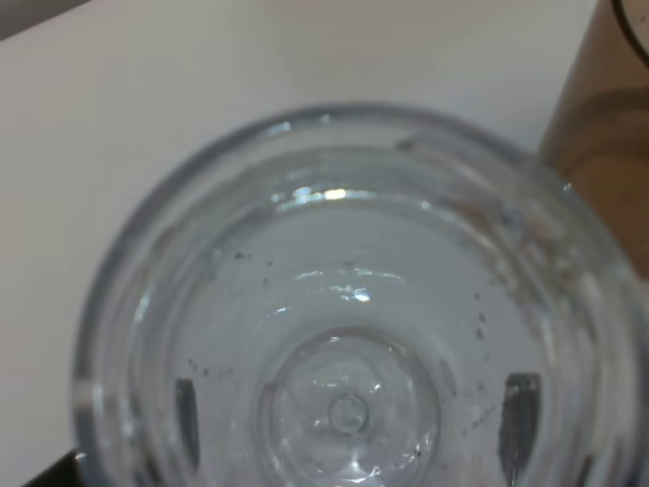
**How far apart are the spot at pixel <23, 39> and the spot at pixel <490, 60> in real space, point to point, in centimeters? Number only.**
16.1

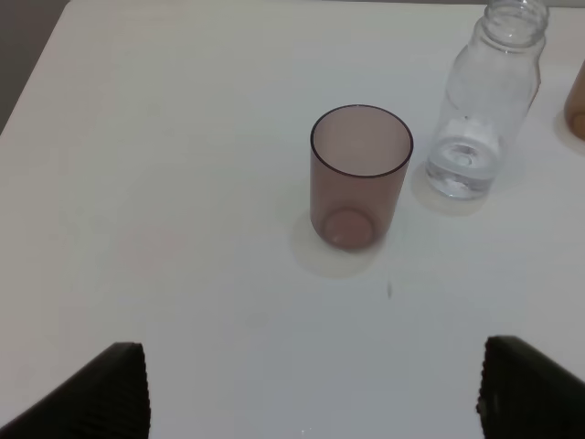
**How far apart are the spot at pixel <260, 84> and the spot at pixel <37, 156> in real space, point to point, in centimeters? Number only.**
21.3

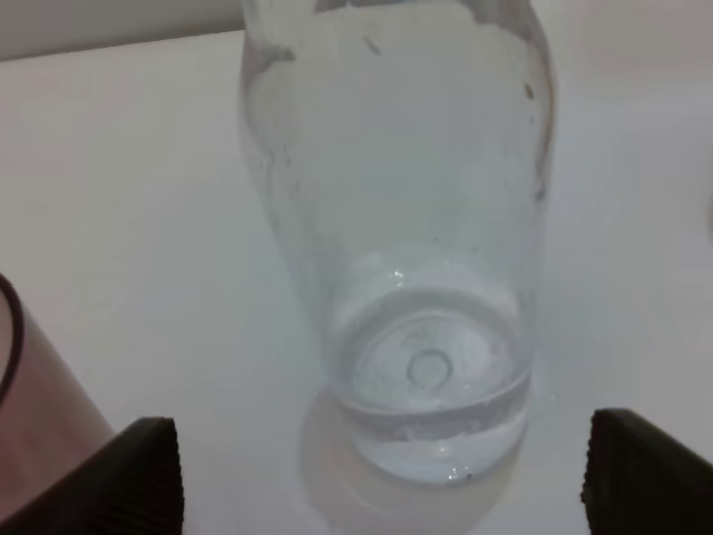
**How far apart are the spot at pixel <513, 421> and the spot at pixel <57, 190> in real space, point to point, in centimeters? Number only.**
23.0

